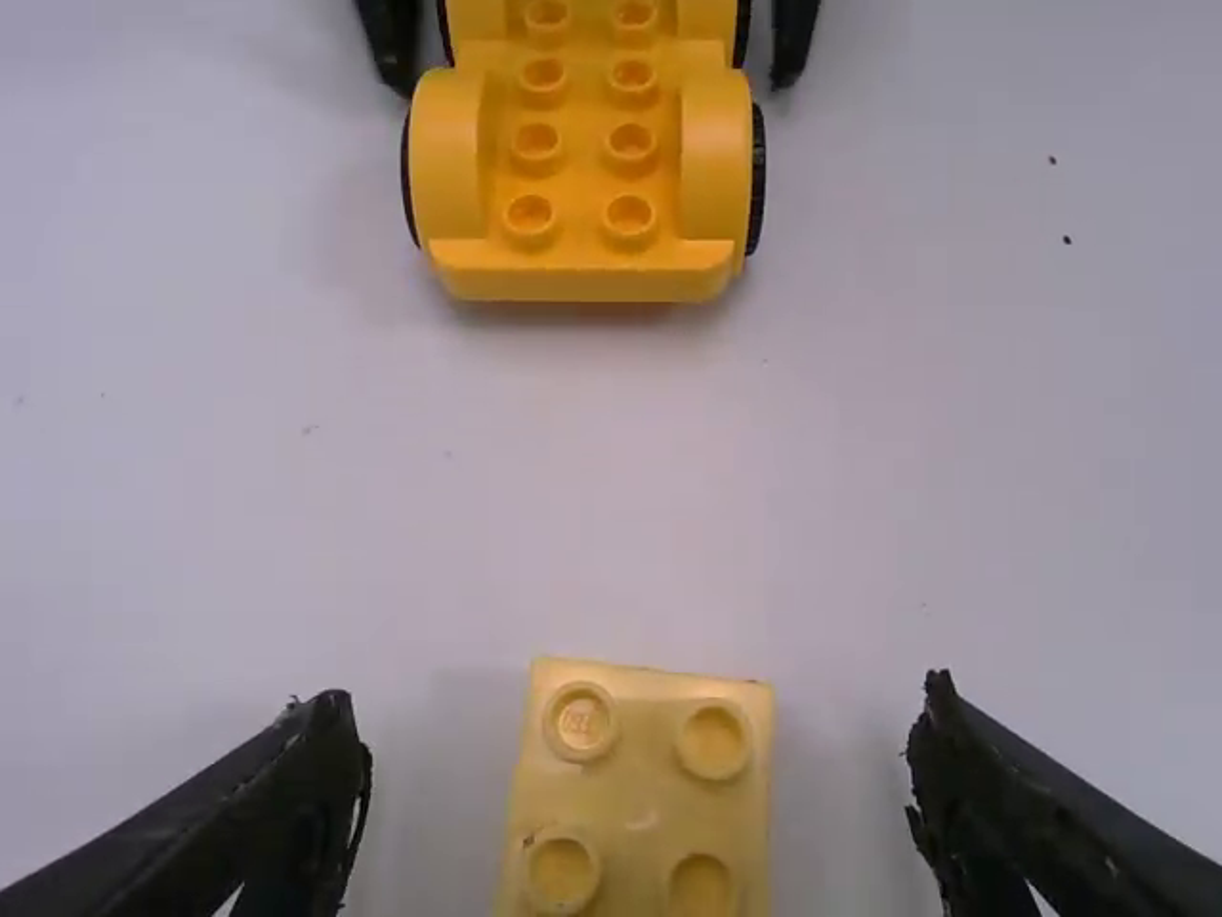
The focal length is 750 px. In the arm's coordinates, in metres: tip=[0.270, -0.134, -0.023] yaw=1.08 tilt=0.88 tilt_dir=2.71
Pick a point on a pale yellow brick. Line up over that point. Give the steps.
Pale yellow brick: pixel (640, 812)
Spot straight below the gripper: (631, 736)
Offset right in the picture ≈ 0.001 m
Offset up in the picture ≈ -0.008 m
Picture right, in the arm's axes = (cos(yaw), sin(yaw)) = (cos(1.08), sin(1.08)) = (0.471, 0.882)
Picture up, in the arm's axes = (-sin(yaw), cos(yaw)) = (-0.882, 0.471)
Move = offset right * picture right + offset up * picture up = 0.001 * (0.471, 0.882) + (-0.008) * (-0.882, 0.471) = (0.008, -0.003) m
Goal = tip + move = (0.270, -0.134) + (0.008, -0.003) = (0.278, -0.137) m
Length of the move = sqrt(0.008^2 + (-0.003)^2) = 0.009 m
Lined up before the move (within 0.02 m)? 0.009 < 0.02, so yes
